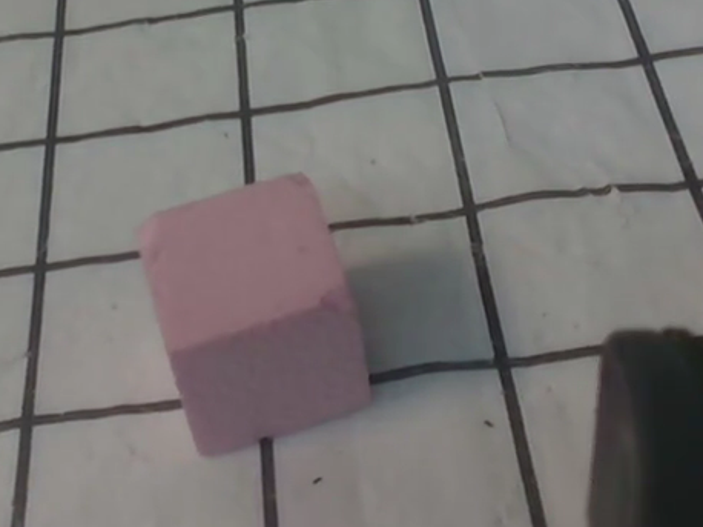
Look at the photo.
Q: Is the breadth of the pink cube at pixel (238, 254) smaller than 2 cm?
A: No
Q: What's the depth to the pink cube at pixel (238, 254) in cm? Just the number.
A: 25.8
